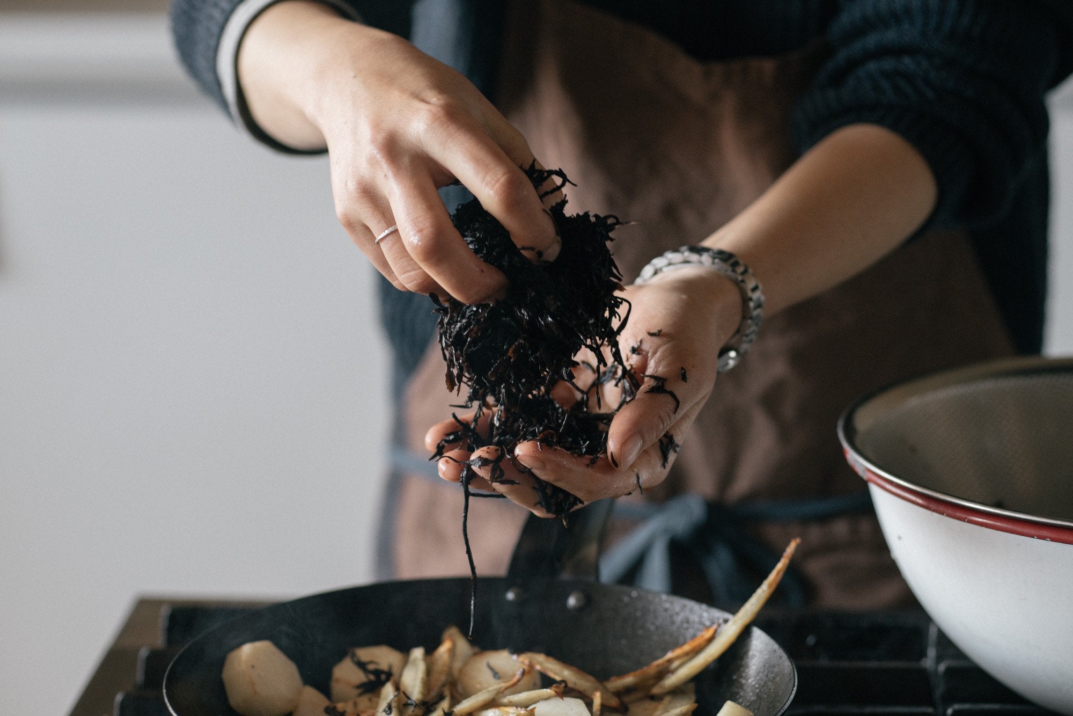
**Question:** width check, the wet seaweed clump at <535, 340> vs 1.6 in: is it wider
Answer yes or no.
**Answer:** Yes

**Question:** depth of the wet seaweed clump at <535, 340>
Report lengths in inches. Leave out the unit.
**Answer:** 29.6

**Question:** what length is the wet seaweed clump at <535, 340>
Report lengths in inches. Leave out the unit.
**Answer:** 7.1

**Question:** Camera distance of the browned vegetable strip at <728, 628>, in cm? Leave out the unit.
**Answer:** 74.8

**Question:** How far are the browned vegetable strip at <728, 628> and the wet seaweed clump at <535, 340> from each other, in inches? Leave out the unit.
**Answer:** 7.2

